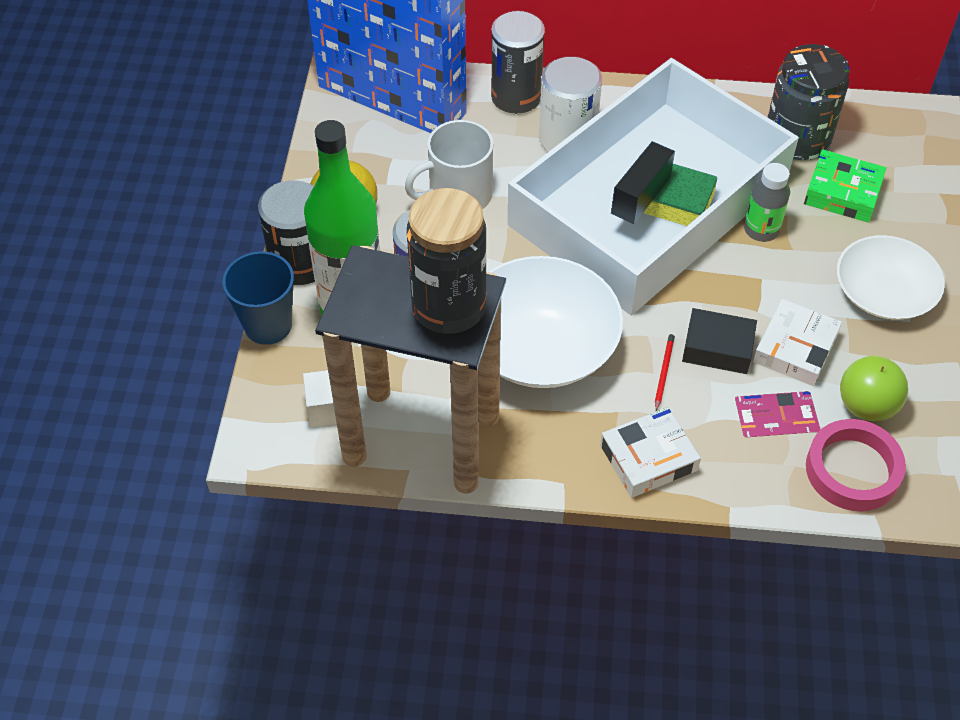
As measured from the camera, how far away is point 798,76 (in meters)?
1.629

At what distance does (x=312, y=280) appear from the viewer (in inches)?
62.94

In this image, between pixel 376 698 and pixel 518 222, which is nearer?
pixel 518 222

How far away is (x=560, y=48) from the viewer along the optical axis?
1990 mm

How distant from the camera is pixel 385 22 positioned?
5.364 feet

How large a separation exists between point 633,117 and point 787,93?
0.197 meters

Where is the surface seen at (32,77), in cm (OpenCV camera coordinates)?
(-91.8, -57.9, 277.8)

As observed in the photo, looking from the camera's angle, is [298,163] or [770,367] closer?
[770,367]

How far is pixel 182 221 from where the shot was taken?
8.373ft

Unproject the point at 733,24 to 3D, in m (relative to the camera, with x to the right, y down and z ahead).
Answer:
(0.360, -0.476, 1.922)

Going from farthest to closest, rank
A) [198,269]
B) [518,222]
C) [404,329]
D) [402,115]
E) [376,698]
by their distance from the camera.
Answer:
[198,269] > [376,698] > [402,115] > [518,222] > [404,329]

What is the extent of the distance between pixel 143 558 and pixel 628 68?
1.070m

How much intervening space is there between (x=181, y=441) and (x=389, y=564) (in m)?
0.424

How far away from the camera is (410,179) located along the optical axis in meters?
1.618

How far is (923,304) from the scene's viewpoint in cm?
157.1

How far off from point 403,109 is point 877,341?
2.158 feet

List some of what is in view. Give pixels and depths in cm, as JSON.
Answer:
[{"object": "jar", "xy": [447, 260], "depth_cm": 117.3}]

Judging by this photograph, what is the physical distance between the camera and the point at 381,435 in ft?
4.870
